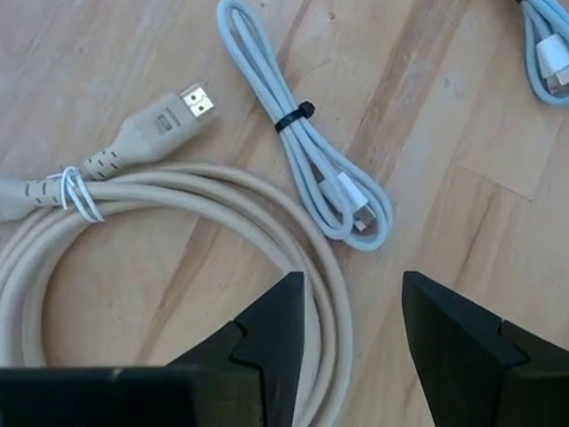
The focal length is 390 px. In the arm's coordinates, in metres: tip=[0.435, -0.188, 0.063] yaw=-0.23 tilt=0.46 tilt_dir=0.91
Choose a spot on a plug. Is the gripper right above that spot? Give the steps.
Plug: at (172, 120)
Spot straight below the gripper: (310, 270)
Error right in the image: about -0.057 m
Error up in the image: about 0.061 m
Image right, in the arm's axes = (cos(yaw), sin(yaw)) = (cos(-0.23), sin(-0.23)) = (0.974, -0.228)
Image up, in the arm's axes = (-sin(yaw), cos(yaw)) = (0.228, 0.974)
Move = error right * image right + error up * image up = -0.057 * (0.974, -0.228) + 0.061 * (0.228, 0.974) = (-0.042, 0.072) m
Goal = tip + move = (0.435, -0.188) + (-0.042, 0.072) = (0.393, -0.116) m
Distance to move = sqrt((-0.042)^2 + 0.072^2) = 0.083 m
Lined up (within 0.02 m)? 0.083 >= 0.02, so no
